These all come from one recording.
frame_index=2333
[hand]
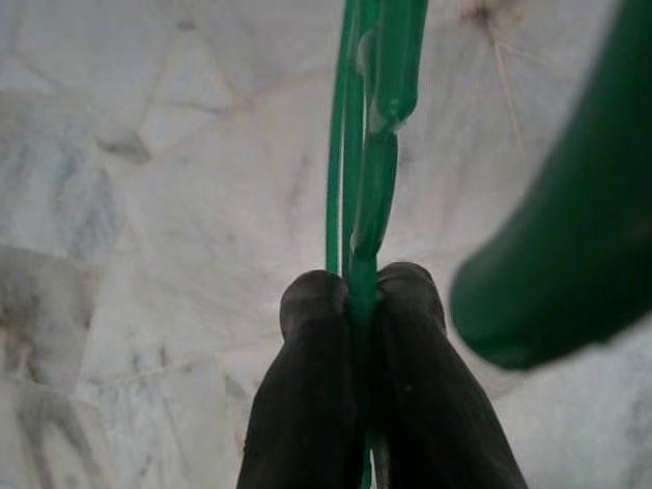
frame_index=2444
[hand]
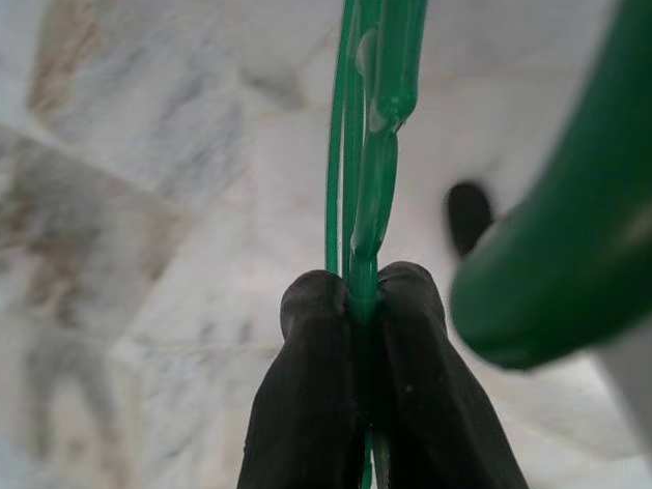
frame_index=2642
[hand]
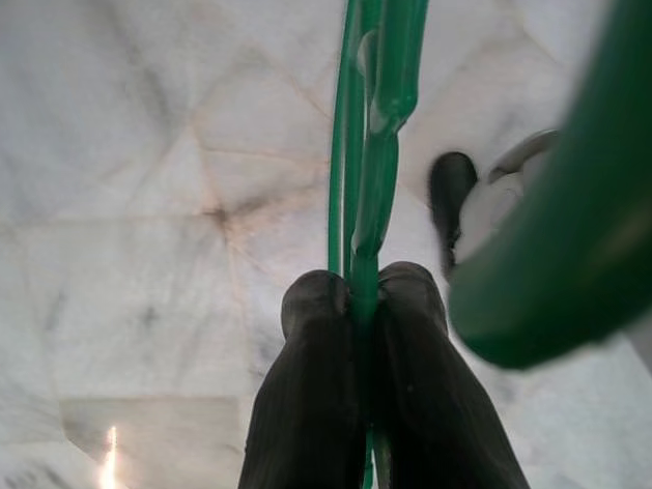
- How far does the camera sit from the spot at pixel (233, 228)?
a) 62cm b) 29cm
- a)
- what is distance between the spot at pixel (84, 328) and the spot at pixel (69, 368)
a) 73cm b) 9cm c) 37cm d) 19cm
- b)
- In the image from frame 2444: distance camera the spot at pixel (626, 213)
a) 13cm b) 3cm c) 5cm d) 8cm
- a)
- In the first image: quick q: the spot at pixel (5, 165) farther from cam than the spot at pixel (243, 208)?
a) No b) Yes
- b)
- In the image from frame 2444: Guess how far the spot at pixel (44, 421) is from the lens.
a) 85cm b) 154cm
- a)
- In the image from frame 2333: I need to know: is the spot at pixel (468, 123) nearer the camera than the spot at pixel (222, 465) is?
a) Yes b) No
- a)
